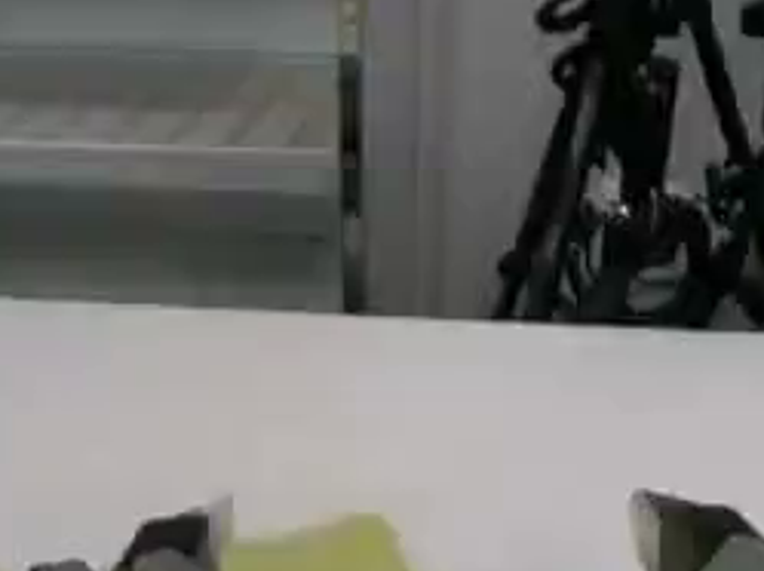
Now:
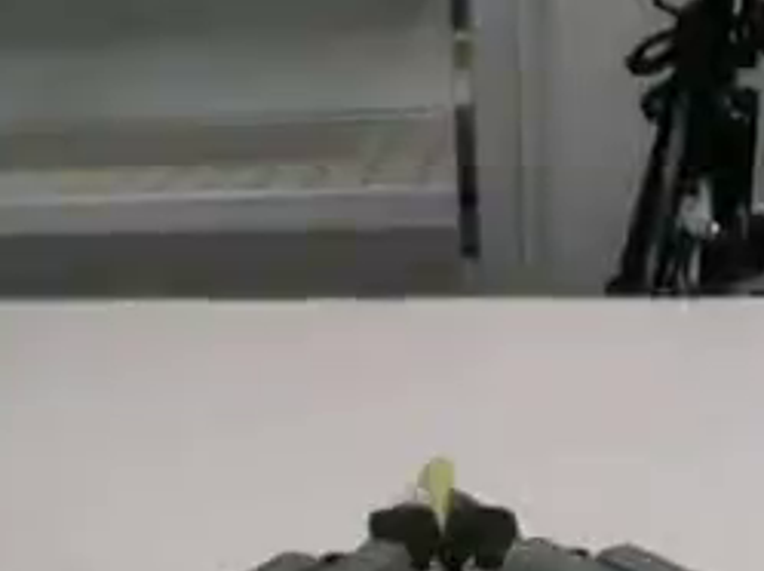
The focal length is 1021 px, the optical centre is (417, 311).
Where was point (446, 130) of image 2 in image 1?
[329, 86]
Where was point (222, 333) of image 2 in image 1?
[19, 352]
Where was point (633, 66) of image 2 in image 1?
[544, 21]
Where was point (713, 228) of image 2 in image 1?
[621, 210]
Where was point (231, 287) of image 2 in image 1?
[90, 239]
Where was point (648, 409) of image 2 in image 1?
[551, 496]
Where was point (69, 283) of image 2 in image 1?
out of view
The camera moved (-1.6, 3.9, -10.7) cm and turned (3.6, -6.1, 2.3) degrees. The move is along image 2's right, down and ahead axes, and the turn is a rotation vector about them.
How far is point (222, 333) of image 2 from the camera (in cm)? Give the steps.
In image 1: (19, 352)
Lens distortion: small
Corrected for the turn = (19, 352) rotated by (-3.6, 6.1, -2.3) degrees = (141, 427)
Disparity in y = 427 - 333 = 94 px
Pixels from centre = 427 - 311 = 116 px
Depth = (focal length * move down - pixels from centre * move ahead) / disparity = (1021 * 3.9 - 116 * (-10.7)) / 94 = (3981.9 - (-1241.2)) / 94 = 5223.1 / 94 = 55.6 cm
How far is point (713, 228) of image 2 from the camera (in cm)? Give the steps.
In image 1: (621, 210)
Lens distortion: small
Corrected for the turn = (621, 210) rotated by (-3.6, 6.1, -2.3) degrees = (733, 262)
Disparity in y = 262 - 228 = 34 px
Pixels from centre = 262 - 311 = -49 px
Depth = (focal length * move down - pixels from centre * move ahead) / disparity = (1021 * 3.9 - (-49) * (-10.7)) / 34 = (3981.9 - 524.3) / 34 = 3457.6 / 34 = 101.7 cm
